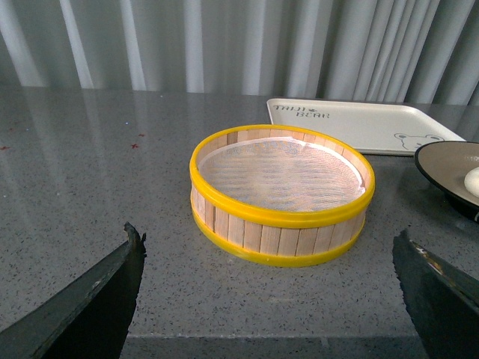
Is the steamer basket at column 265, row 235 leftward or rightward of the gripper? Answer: right
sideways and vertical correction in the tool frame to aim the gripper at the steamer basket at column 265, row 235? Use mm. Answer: 16 mm right, then 114 mm down
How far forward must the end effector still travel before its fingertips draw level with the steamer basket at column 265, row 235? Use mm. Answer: roughly 142 mm
